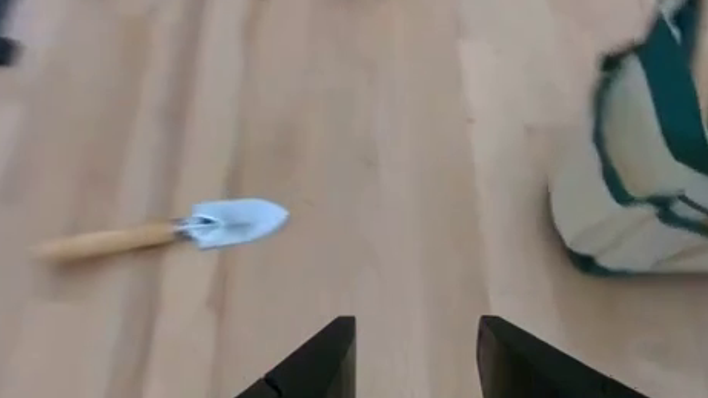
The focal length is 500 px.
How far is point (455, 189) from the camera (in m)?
0.391
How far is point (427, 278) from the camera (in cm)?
36.0
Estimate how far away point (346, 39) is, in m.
0.454
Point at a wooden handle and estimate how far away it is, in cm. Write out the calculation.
Location: (76, 248)
Opposite edges: (35, 255), (175, 230)
Size in the image = sqrt((175 - 35)**2 + (255 - 230)**2) = 142 px
True size ~ 9.8 cm
Distance from the camera = focal length * true size / size in the image = 500 * 9.8 / 142 = 34.5 cm
